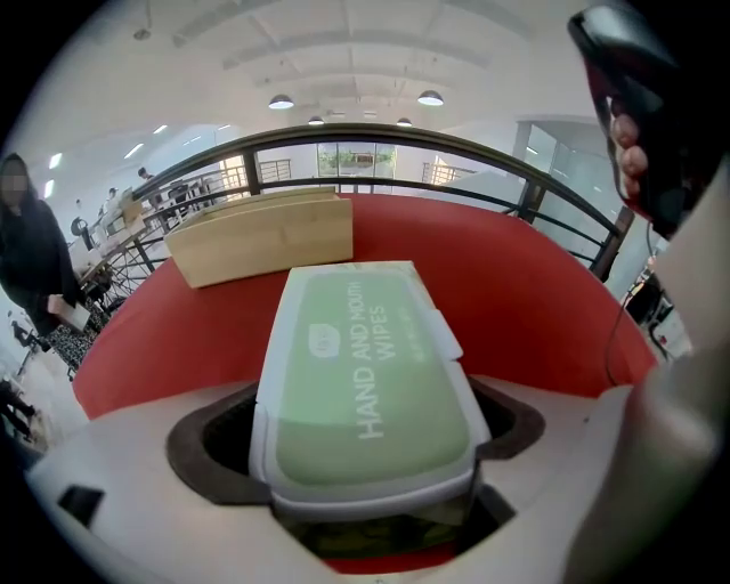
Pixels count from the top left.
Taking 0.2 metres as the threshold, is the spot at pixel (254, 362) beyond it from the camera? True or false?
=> False.
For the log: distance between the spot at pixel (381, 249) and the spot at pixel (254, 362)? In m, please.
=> 0.23 metres.
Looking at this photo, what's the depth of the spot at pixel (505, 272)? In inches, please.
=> 10 inches.
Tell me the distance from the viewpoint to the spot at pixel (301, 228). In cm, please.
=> 18 centimetres.
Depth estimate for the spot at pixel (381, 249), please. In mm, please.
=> 272 millimetres.
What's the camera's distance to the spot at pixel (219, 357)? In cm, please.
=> 12 centimetres.
